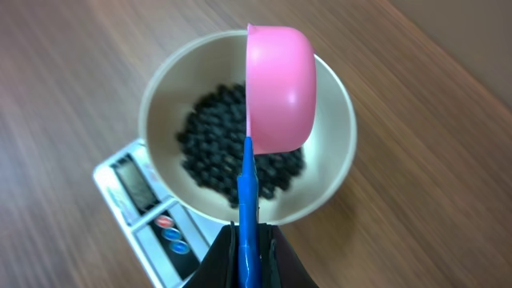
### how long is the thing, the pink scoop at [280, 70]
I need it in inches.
2.7 inches end to end.

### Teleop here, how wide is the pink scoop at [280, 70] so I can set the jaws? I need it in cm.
I'd put it at 3.4 centimeters.

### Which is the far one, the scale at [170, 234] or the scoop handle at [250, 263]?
The scale is the farther one.

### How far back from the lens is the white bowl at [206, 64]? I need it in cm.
It's roughly 24.4 centimeters from the lens.

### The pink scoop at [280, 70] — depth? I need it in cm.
It's about 12.4 centimeters away.

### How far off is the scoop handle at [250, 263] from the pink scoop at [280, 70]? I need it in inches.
approx 3.4 inches

